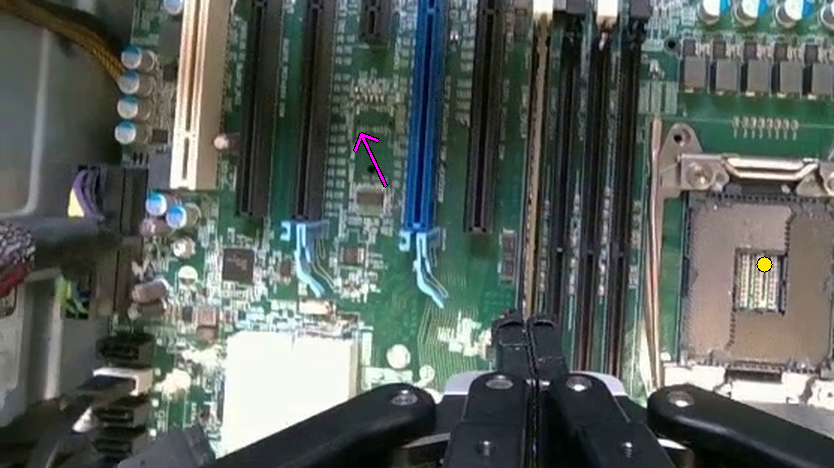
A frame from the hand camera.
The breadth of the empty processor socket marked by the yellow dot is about 48 mm.
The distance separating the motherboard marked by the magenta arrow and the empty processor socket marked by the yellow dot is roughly 146 mm.
